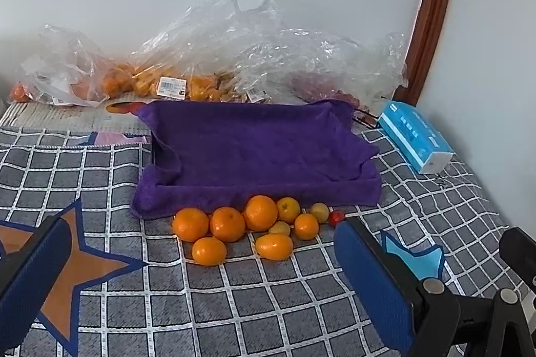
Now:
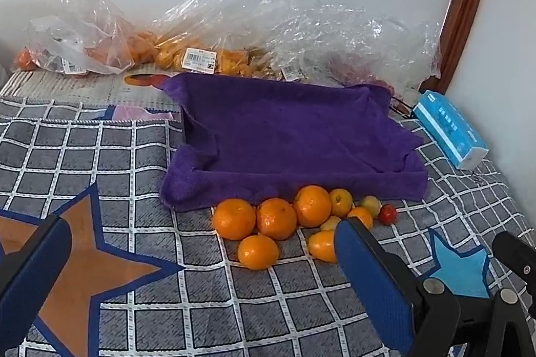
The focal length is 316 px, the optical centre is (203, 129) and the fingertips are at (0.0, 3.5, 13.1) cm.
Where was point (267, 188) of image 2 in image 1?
[221, 198]
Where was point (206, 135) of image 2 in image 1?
[172, 155]
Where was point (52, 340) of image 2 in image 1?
[42, 320]
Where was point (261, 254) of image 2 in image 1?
[210, 252]
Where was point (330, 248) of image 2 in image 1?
[277, 248]
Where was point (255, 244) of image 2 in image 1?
[205, 245]
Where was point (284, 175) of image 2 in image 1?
[240, 187]
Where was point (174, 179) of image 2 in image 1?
[142, 193]
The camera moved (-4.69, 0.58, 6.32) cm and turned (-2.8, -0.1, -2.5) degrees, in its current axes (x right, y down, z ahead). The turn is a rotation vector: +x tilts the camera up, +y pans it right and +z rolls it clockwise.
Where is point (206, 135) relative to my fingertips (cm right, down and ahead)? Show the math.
Same point in image 1: (172, 155)
Lens distortion: small
Without the rotation = (172, 155) rotated by (2.8, 0.1, 2.5) degrees = (172, 138)
Parallax in x = 172 - 206 = -34 px
Pixels from centre = 172 - 203 = -31 px
Depth = (focal length * move right - pixels from centre * move ahead) / parallax = (316 * (-4.69) - (-31) * 6.32) / (-34) = (-1482.04 - (-195.92)) / (-34) = -1286.12 / (-34) = 37.8 cm
Right of the camera = (x - centre x) * depth / focal length = (206 - 203) * 37.8 / 316 = 0.4 cm
Down from the camera = (y - centre y) * depth / focal length = (135 - 129) * 37.8 / 316 = 0.7 cm
From the fingertips = (right, down, depth) - fingertips = (0.4, 0.7, 37.8) - (0.0, 3.5, 13.1) = (0.4, -2.8, 24.7) cm
If I closed now, would that point be between the fingertips? no
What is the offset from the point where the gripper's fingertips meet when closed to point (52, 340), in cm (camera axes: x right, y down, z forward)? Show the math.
Same point in image 1: (42, 320)
Lens distortion: large, but it mostly cancels out here
Without the rotation = (42, 320) rotated by (2.8, 0.1, 2.5) degrees = (39, 292)
Parallax in y = 292 - 340 = -48 px
Pixels from centre = 292 - 129 = 163 px
Depth = (focal length * move down - pixels from centre * move ahead) / parallax = (316 * 0.58 - 163 * 6.32) / (-48) = (183.28 - 1030.16) / (-48) = -846.88 / (-48) = 17.6 cm
Right of the camera ≈ -11.3 cm
Down from the camera ≈ 15.8 cm
From the fingertips = (right, down, depth) - fingertips = (-11.3, 15.8, 17.6) - (0.0, 3.5, 13.1) = (-11.3, 12.3, 4.5) cm
If I closed now, would that point be between the fingertips? no
